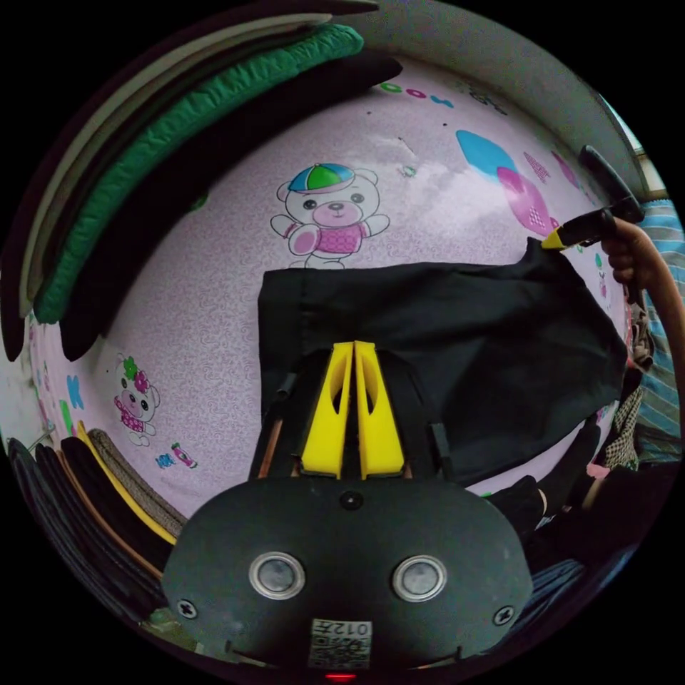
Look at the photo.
What's the distance to point column 491, row 398 from the camera position? -> 20.2 cm
Does point column 388, row 176 sit beyond the 9.7 cm mark from the camera? -> Yep
Find the distance between point column 305, row 183 and the camera. -> 16.9 cm
what is distance of point column 230, row 261 to the camera -> 17.2 cm
How far away from the viewer does point column 242, row 180 sit? -> 16.3 cm
How far back from the lens is point column 376, row 312? -> 18.9 cm
What's the camera depth reading for point column 491, row 193? -> 18.3 cm
